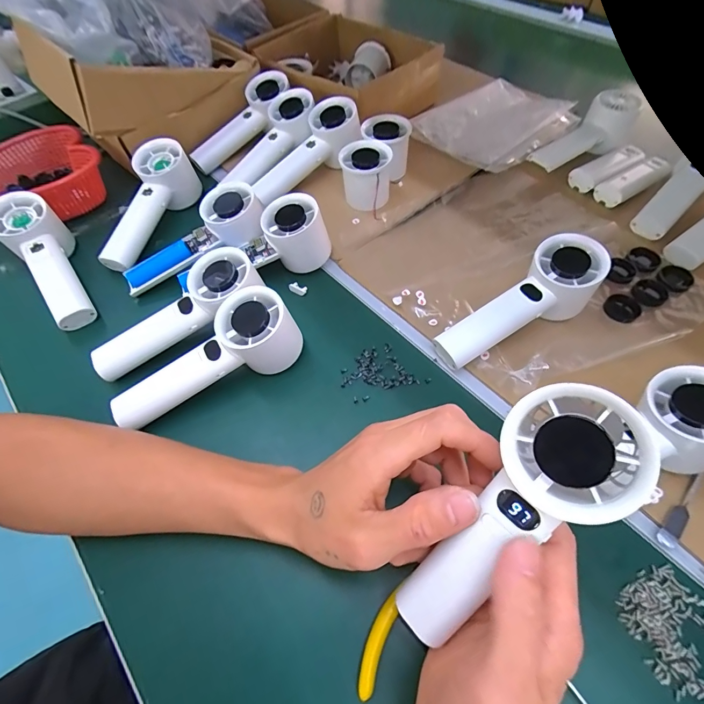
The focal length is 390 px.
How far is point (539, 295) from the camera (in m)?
0.318
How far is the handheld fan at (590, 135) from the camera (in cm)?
46.8
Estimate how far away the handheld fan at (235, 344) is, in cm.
31.8
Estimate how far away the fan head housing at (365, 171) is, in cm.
42.8
